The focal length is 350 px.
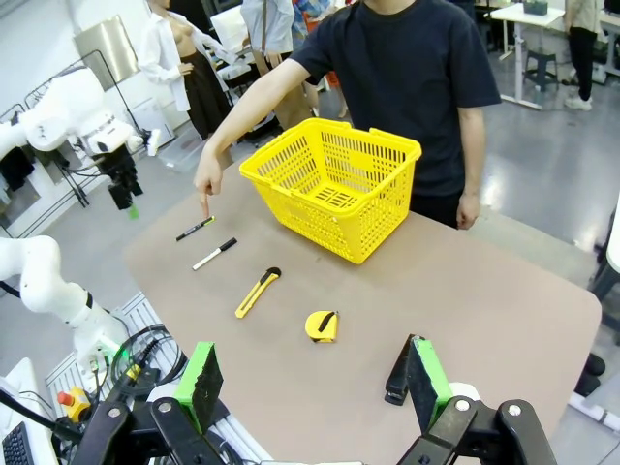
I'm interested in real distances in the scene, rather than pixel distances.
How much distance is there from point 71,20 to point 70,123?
3.851m

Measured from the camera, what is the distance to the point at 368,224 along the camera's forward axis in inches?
26.38

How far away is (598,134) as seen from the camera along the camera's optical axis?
218.0cm

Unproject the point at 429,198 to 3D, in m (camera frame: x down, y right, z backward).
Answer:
(-0.117, 0.325, -0.918)

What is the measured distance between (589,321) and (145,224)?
9.989ft

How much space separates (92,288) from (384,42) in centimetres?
268.3

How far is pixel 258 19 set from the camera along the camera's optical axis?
178.8 cm

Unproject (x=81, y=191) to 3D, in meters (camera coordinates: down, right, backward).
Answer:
(-0.606, -2.782, -3.641)

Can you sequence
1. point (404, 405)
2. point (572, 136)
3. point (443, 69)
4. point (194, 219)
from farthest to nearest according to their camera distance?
1. point (572, 136)
2. point (194, 219)
3. point (443, 69)
4. point (404, 405)

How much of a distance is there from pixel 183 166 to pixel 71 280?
1.545m

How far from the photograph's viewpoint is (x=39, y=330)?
2.207m

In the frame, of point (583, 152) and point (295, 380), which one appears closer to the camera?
point (295, 380)

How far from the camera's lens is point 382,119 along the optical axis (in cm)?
83.7

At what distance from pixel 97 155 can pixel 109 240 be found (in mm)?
2627

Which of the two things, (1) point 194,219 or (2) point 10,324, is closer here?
(1) point 194,219

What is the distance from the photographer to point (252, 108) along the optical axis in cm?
82.8

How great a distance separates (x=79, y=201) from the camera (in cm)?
365.5

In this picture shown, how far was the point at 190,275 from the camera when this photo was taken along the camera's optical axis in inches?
34.11

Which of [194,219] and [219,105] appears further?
[219,105]

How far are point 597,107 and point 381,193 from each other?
347.9cm

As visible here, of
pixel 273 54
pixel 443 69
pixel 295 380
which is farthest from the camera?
pixel 273 54

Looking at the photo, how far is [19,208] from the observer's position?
3.229 m

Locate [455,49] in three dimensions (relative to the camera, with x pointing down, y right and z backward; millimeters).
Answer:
(-404, 308, -624)
